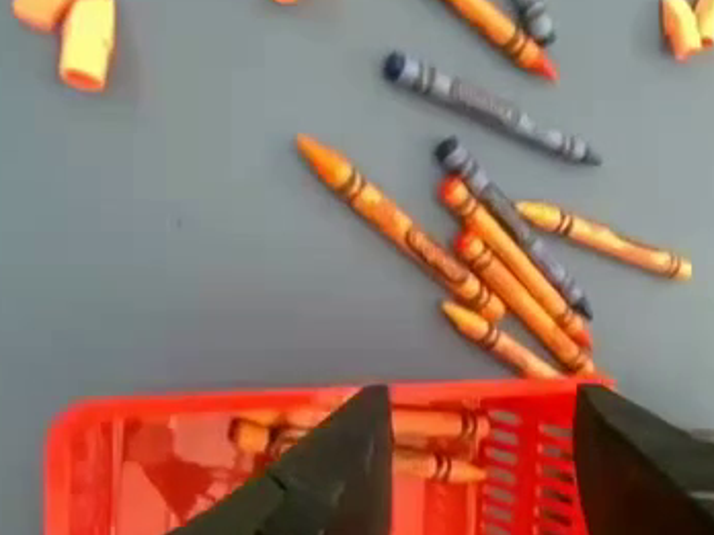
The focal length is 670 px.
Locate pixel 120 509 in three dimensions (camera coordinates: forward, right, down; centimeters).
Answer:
(19.4, -6.7, 6.9)

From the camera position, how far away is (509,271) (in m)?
0.234

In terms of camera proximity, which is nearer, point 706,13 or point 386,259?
point 386,259

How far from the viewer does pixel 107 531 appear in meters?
0.186

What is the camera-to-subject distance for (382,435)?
0.085 meters

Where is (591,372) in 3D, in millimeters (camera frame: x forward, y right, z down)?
(253, 93, 41)

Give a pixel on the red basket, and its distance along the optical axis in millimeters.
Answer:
[185,472], 200 millimeters

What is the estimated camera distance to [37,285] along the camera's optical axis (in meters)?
0.184

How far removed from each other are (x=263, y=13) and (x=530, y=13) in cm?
9.1

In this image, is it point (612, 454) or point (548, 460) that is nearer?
point (612, 454)

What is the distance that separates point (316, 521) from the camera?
0.204 feet

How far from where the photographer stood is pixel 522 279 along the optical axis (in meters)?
0.234

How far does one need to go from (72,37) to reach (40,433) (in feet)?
0.338

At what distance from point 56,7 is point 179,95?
3.4 centimetres

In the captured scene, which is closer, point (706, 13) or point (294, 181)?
point (294, 181)

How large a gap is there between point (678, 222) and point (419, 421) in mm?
141

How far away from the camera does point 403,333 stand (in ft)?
0.737

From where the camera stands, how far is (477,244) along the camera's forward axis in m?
0.225
